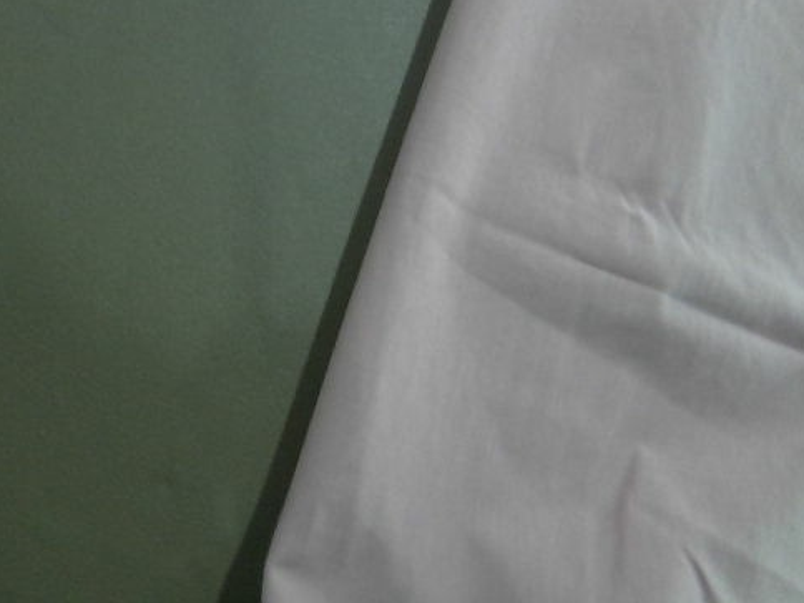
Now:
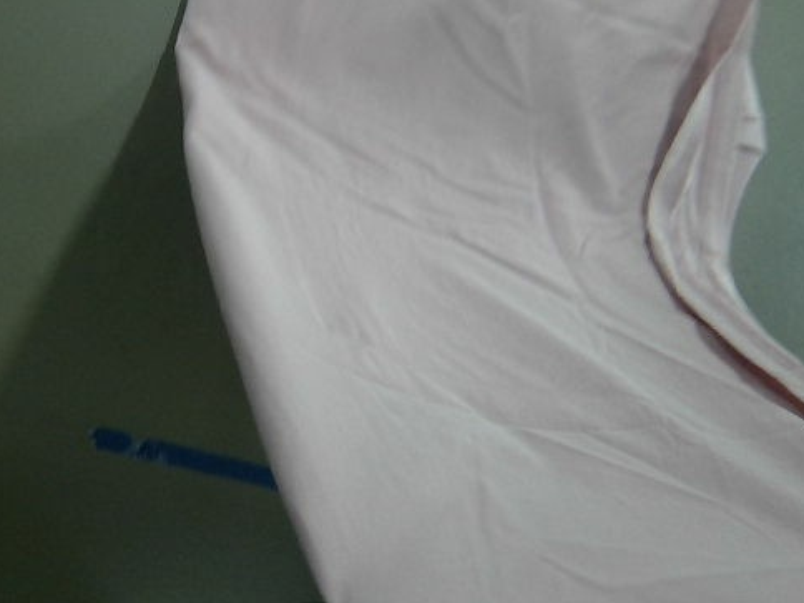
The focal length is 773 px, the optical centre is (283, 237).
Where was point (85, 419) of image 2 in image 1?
out of view
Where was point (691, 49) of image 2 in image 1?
out of view
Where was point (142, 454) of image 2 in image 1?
out of view
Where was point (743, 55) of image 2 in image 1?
out of view
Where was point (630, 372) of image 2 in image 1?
out of view
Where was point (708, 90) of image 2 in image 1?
out of view
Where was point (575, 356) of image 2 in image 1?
out of view
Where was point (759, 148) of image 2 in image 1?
out of view
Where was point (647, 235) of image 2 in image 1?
out of view
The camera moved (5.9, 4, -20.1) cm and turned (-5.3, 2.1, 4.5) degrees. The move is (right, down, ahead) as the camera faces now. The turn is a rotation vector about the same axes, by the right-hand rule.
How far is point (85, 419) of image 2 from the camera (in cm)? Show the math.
In image 1: out of view, so can't triangulate
Depth by eye ≈ 36.1 cm
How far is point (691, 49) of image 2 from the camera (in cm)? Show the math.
In image 1: out of view, so can't triangulate
Depth by eye ≈ 46.2 cm
